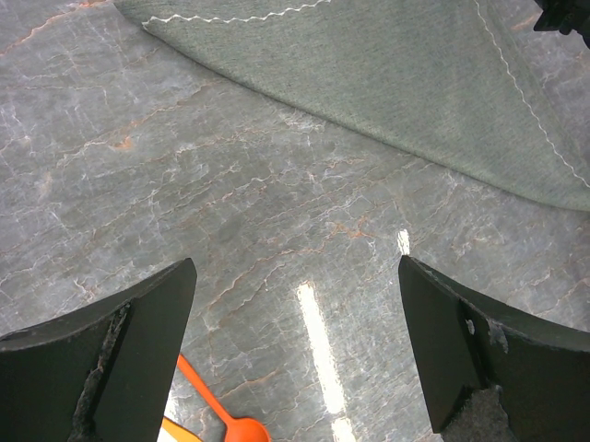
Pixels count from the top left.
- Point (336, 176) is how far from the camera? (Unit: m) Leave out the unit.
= 0.410
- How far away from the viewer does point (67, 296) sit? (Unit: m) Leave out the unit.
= 0.317
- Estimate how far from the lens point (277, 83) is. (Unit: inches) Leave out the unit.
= 15.9
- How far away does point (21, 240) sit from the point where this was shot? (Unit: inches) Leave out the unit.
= 12.3
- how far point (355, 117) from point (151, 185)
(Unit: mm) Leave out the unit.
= 240
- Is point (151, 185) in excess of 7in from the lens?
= Yep
